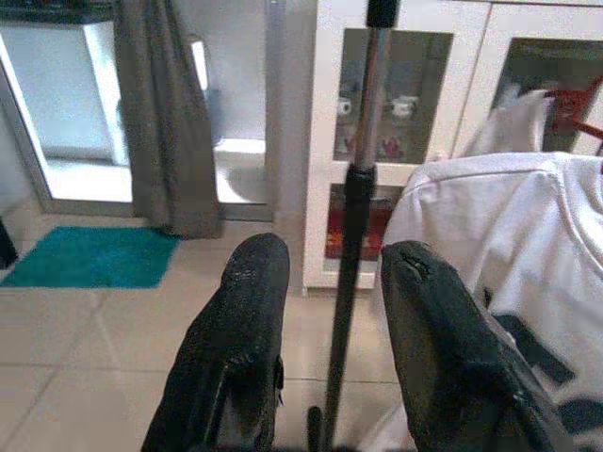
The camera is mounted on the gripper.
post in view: Y
